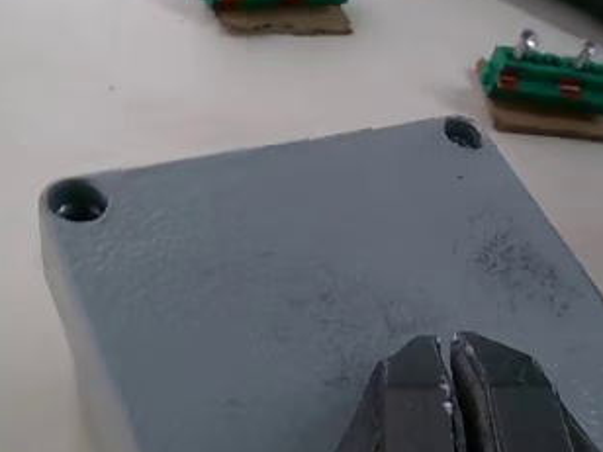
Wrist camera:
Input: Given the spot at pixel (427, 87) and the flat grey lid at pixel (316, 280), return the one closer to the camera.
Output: Pretty sure it's the flat grey lid at pixel (316, 280).
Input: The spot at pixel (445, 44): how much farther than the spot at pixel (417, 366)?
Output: Looks like 18.5 cm.
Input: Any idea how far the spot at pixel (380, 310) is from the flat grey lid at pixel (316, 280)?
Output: I get 1.1 cm.
